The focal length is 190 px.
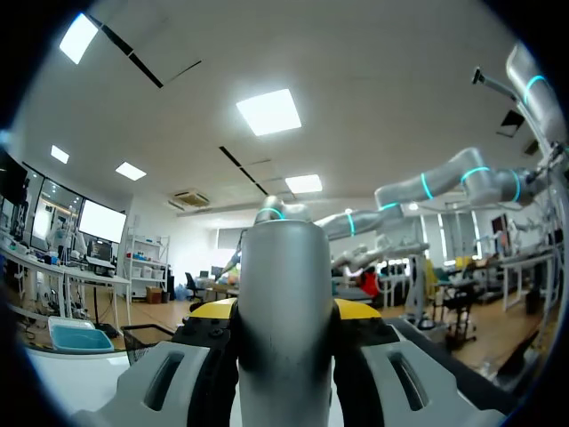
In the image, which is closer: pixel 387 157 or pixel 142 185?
pixel 387 157

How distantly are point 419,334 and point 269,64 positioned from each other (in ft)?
6.74

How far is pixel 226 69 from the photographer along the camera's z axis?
1275mm

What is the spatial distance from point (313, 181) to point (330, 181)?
325mm

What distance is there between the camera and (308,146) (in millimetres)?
2507

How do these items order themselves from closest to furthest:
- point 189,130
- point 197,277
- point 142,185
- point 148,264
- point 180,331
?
point 180,331, point 189,130, point 142,185, point 148,264, point 197,277

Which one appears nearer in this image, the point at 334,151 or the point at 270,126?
the point at 270,126

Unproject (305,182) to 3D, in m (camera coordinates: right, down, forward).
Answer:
(0.307, -0.705, 3.495)

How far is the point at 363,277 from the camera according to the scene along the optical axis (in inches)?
161.14

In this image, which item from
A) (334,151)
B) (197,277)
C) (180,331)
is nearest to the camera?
(180,331)

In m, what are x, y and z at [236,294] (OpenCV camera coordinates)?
(-0.605, 0.842, 1.978)

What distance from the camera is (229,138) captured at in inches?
89.66

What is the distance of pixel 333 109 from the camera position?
183.4cm

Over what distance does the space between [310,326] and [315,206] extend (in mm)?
4402

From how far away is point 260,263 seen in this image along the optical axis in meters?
0.09

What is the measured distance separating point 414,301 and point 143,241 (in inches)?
211.01

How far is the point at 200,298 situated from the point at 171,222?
240.4 centimetres

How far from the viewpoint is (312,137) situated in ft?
7.61

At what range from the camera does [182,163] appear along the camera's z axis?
2.70 meters

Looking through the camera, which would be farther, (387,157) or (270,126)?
(387,157)

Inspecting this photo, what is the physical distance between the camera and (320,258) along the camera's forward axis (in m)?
0.09

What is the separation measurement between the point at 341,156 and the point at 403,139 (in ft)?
3.27

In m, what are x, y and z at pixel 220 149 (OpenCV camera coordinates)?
(-1.007, -1.027, 2.487)
